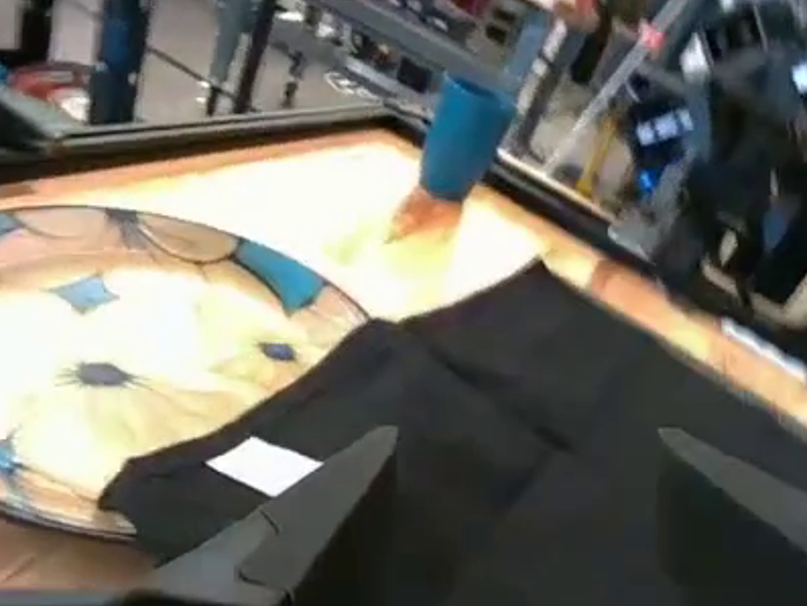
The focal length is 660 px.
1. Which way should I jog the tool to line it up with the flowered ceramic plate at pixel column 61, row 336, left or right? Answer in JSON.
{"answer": "left"}
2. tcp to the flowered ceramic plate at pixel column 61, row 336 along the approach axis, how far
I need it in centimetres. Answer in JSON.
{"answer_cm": 14.8}
